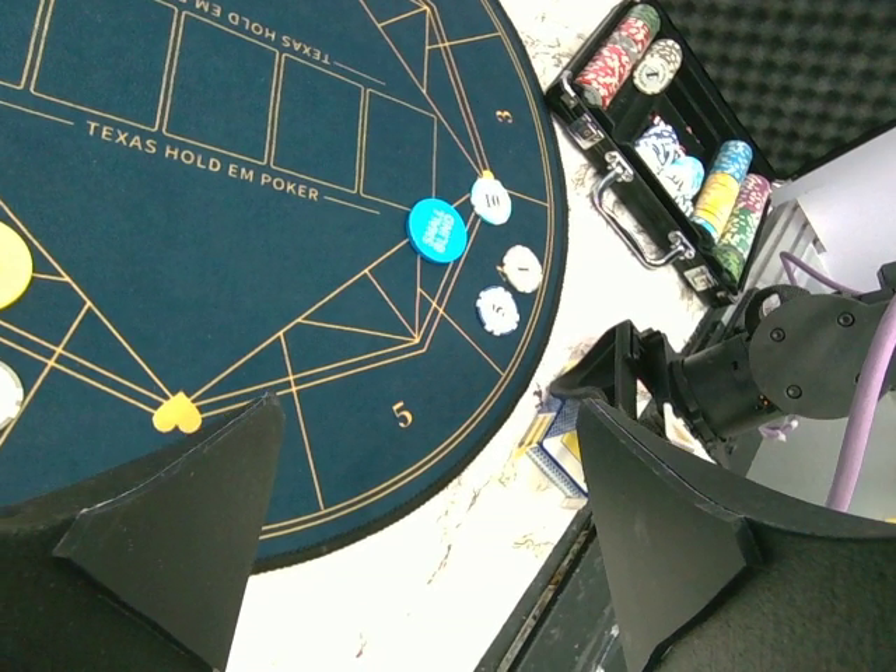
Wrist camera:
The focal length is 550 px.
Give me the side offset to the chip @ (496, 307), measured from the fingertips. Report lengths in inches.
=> Estimate: 1.6 in right.
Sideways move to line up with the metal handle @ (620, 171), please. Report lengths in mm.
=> 166 mm right, approximately.
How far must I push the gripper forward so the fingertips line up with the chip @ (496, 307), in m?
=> Around 0.216 m to go.
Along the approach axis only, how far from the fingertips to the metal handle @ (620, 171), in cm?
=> It's 37.5 cm.
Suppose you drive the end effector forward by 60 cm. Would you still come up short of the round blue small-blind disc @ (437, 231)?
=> No
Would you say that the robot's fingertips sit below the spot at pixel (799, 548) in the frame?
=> No.
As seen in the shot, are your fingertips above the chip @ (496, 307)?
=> No.
